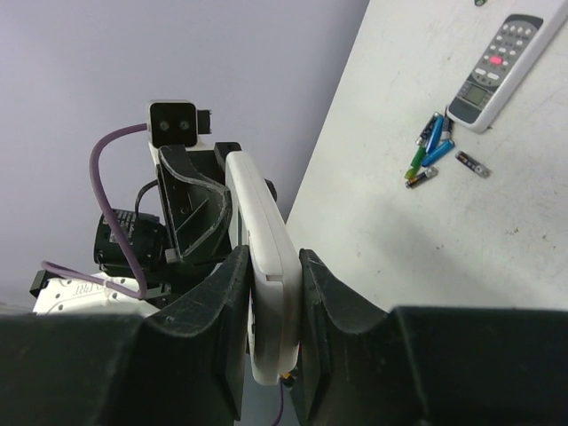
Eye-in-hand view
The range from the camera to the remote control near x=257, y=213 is 0.150 m.
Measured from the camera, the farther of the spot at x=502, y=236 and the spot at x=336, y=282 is the spot at x=502, y=236.
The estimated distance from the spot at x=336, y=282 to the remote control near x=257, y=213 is 0.059 m.
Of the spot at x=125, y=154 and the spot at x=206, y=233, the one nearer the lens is the spot at x=206, y=233.
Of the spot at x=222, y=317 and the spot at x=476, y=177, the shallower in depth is the spot at x=222, y=317.
